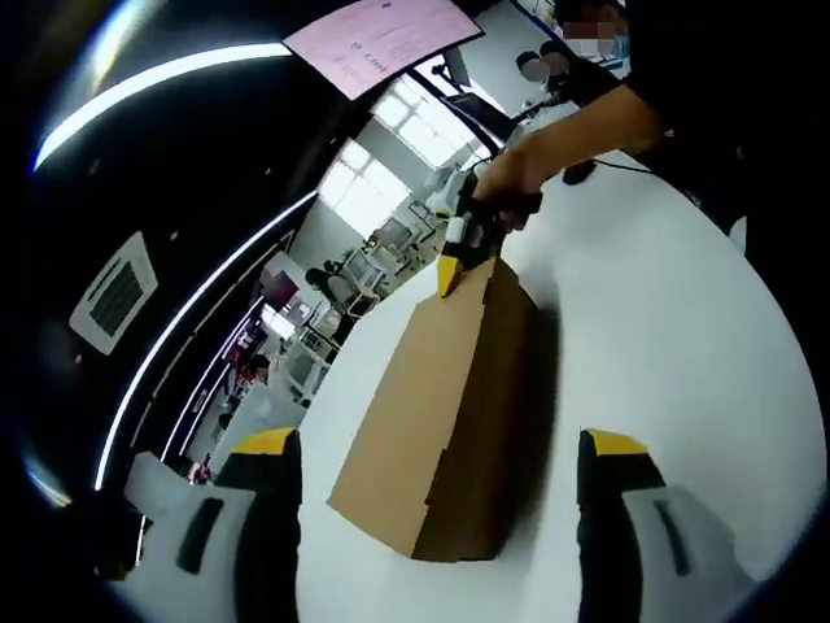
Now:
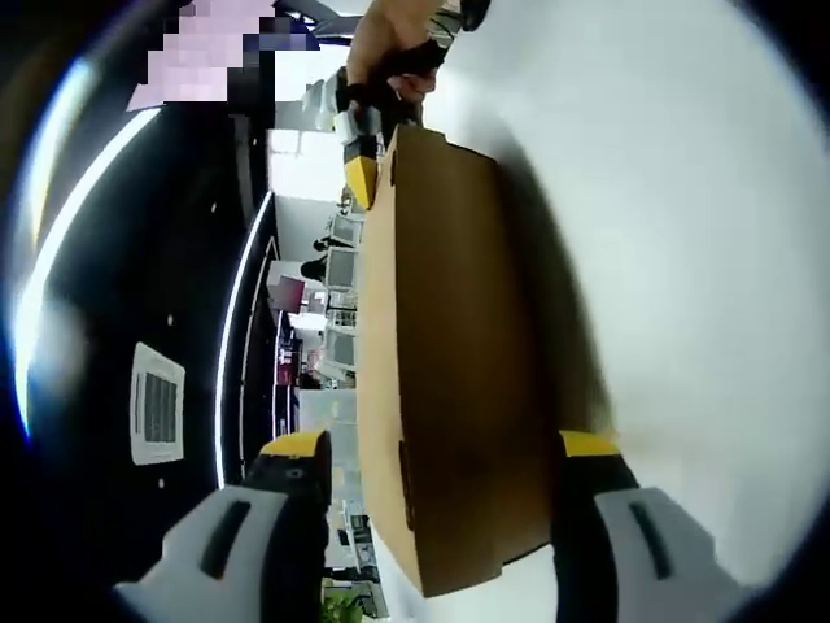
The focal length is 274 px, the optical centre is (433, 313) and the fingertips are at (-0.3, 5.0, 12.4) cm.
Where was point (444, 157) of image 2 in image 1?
[513, 295]
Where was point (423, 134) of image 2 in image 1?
[508, 273]
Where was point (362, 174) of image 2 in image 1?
[452, 272]
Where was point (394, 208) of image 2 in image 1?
[480, 325]
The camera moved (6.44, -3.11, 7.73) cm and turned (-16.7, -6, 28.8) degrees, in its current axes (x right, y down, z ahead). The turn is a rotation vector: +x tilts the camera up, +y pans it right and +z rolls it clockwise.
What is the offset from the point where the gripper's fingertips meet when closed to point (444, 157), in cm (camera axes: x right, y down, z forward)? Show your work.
In image 1: (513, 295)
Lens distortion: large, but it has little effect on this depth
Corrected for the turn = (513, 295) rotated by (16.7, 6, -28.8) degrees = (510, 162)
Shift in x = 510 - 444 = 66 px
Pixels from centre = 510 - 433 = 77 px
Depth = (focal length * move right - pixels from centre * move ahead) / shift = (274 * 6.44 - 77 * 7.73) / 66 = (1764.56 - 595.21) / 66 = 1169.35 / 66 = 17.7 cm
Right of the camera ≈ 0.7 cm
Down from the camera ≈ -11.4 cm
Offset = (right, down, depth) - fingertips = (0.7, -11.4, 17.7) - (-0.3, 5.0, 12.4) = (1.0, -16.4, 5.3) cm
Is that point where the fingertips would close? no
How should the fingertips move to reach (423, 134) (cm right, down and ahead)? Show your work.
In image 1: (508, 273)
Lens distortion: large, but it has little effect on this depth
Corrected for the turn = (508, 273) rotated by (16.7, 6, -28.8) degrees = (494, 140)
Shift in x = 494 - 423 = 71 px
Pixels from centre = 494 - 433 = 61 px
Depth = (focal length * move right - pixels from centre * move ahead) / shift = (274 * 6.44 - 61 * 7.73) / 71 = (1764.56 - 471.53) / 71 = 1293.03 / 71 = 18.2 cm
Right of the camera ≈ -0.8 cm
Down from the camera ≈ -14.1 cm
Offset = (right, down, depth) - fingertips = (-0.8, -14.1, 18.2) - (-0.3, 5.0, 12.4) = (-0.5, -19.1, 5.8) cm
Is that point where the fingertips would close? no
